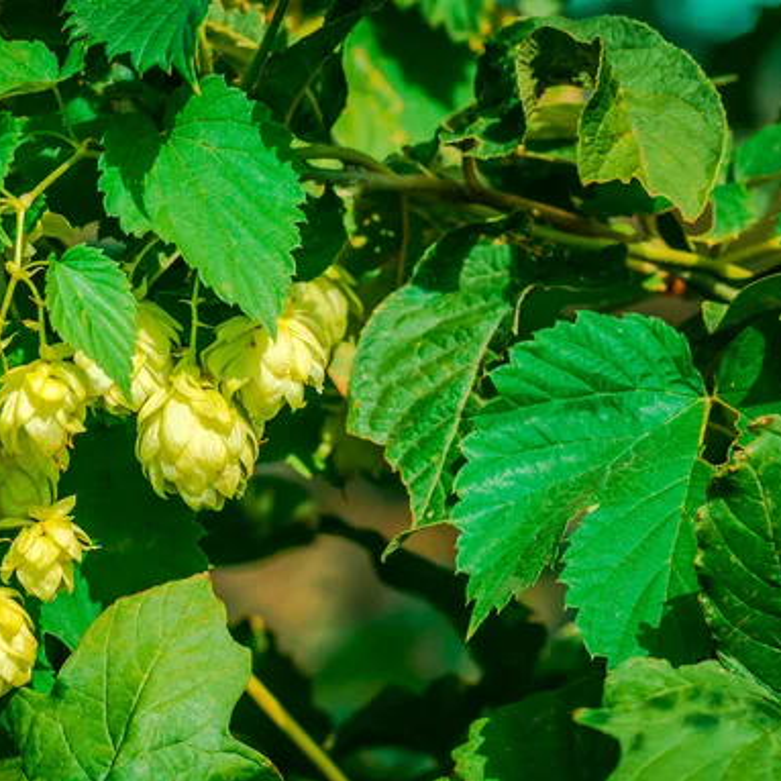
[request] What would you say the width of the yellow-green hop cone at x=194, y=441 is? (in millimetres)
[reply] To fit around the yellow-green hop cone at x=194, y=441, the fingers should spread 25 mm.
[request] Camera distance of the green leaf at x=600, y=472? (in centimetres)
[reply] From where the picture was taken, the green leaf at x=600, y=472 is about 43 cm away.
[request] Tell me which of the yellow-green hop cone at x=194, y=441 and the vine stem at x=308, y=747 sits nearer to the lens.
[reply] In this photo, of the yellow-green hop cone at x=194, y=441 and the vine stem at x=308, y=747, the one closer to the camera is the yellow-green hop cone.
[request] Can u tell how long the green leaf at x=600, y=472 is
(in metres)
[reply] The maximum extent of the green leaf at x=600, y=472 is roughly 0.08 m.
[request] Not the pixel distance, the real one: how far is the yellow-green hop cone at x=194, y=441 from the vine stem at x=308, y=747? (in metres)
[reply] The distance of the yellow-green hop cone at x=194, y=441 from the vine stem at x=308, y=747 is about 0.16 m.
